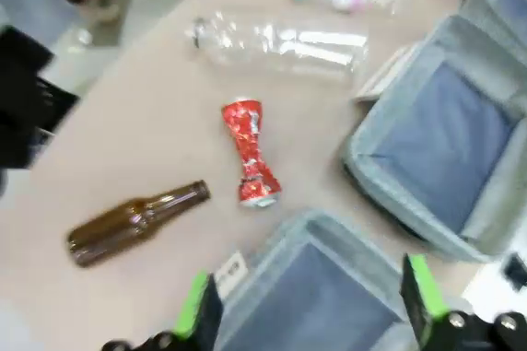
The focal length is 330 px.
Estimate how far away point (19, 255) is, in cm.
37.1
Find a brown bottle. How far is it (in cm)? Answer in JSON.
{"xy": [127, 225], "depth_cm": 35.3}
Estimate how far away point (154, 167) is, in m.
0.407
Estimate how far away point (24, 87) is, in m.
0.581
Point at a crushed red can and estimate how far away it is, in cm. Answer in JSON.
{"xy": [261, 189], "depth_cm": 36.6}
